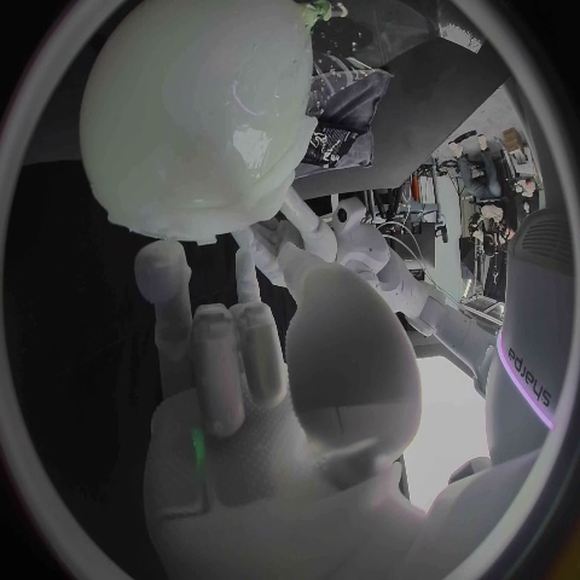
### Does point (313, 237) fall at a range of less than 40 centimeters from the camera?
Yes

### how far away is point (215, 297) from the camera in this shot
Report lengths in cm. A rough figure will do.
About 84 centimeters

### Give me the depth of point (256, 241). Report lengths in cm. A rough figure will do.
About 22 centimeters

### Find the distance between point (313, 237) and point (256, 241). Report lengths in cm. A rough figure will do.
About 8 centimeters

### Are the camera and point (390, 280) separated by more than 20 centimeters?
Yes

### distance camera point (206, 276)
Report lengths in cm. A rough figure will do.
About 78 centimeters

